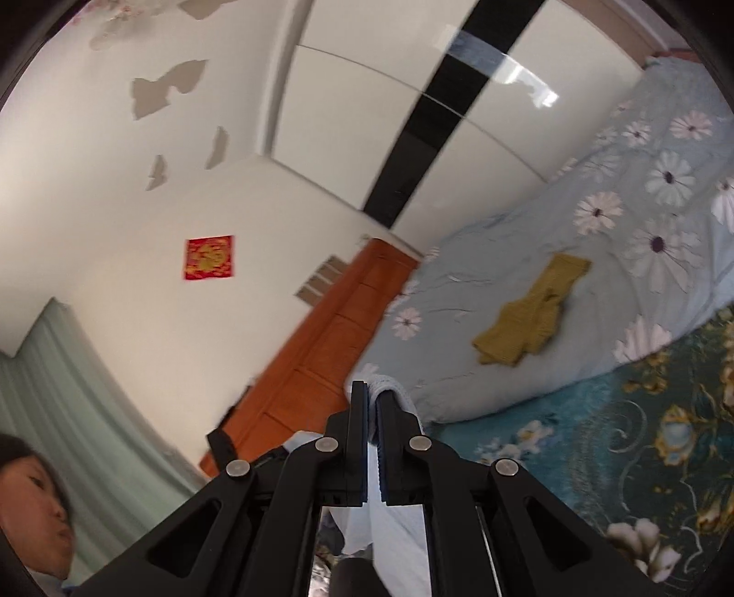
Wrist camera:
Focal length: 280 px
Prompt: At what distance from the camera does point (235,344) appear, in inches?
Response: 56.2 inches

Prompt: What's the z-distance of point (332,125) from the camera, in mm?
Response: 1638 millimeters

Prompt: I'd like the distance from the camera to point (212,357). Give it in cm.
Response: 135.5 centimeters

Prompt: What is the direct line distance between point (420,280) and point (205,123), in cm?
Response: 179.3 centimeters

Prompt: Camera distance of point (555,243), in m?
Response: 0.757 meters

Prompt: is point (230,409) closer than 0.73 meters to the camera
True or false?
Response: false

